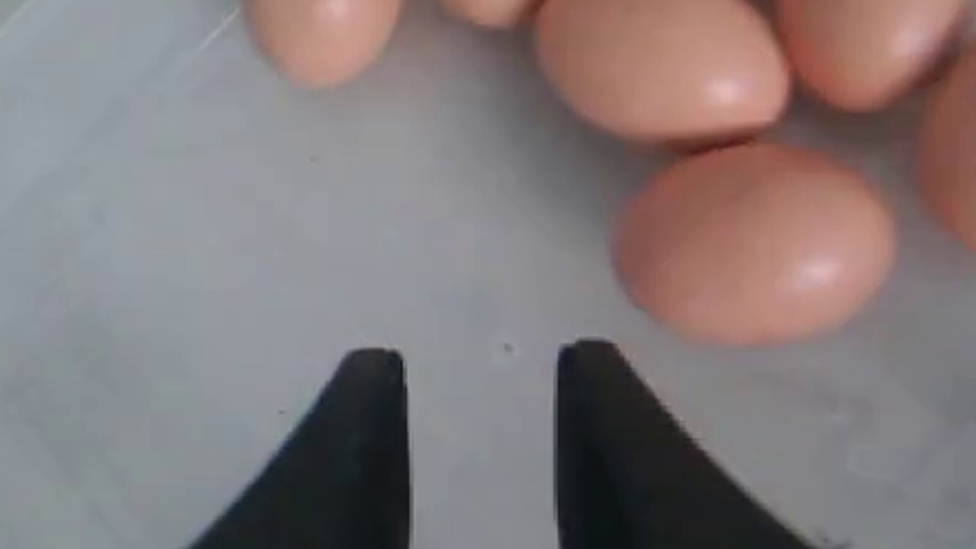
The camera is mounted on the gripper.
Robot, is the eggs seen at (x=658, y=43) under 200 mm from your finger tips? yes
